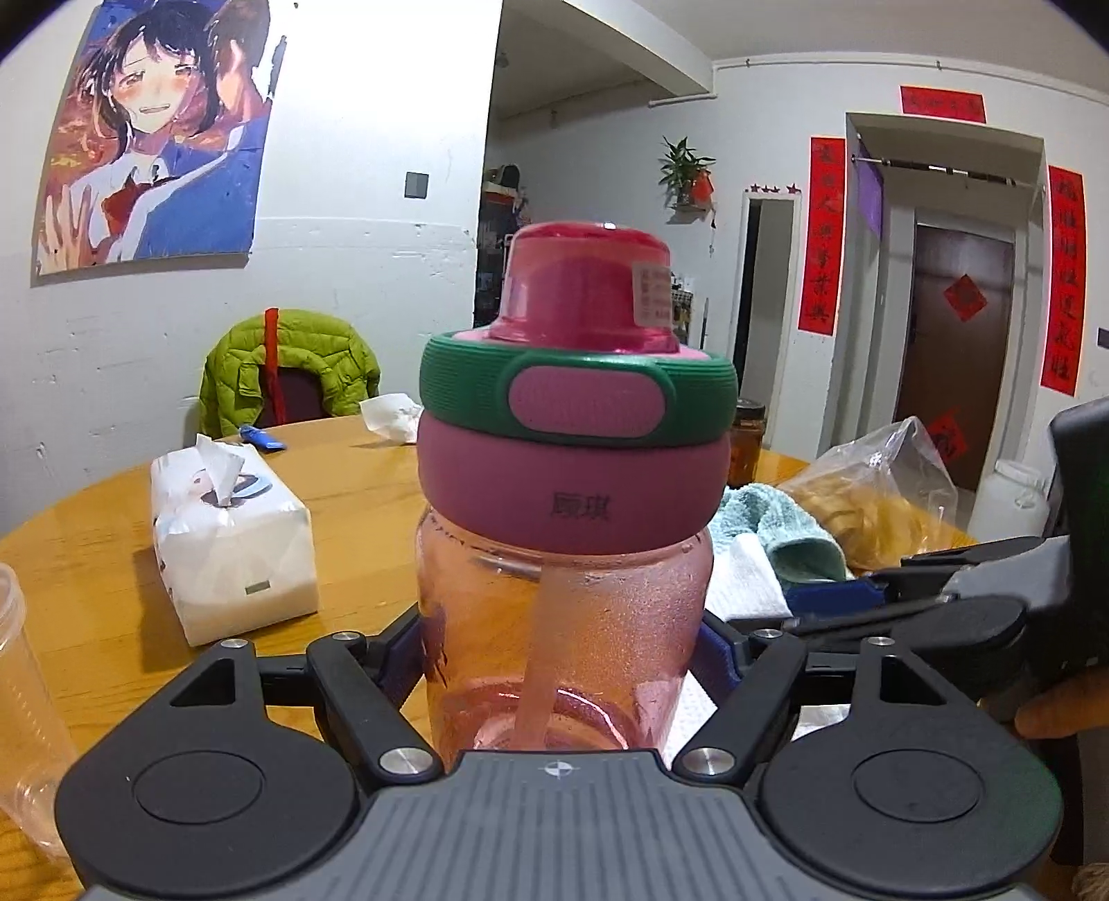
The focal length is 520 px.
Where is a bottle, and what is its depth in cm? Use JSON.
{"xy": [572, 448], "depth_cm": 8.3}
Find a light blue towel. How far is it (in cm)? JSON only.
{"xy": [802, 555], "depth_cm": 31.5}
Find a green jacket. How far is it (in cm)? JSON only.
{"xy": [313, 342], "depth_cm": 143.7}
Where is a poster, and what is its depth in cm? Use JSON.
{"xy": [830, 151], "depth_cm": 211.2}
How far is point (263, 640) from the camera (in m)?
0.258
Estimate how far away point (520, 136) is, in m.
3.668
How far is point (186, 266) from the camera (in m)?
1.234
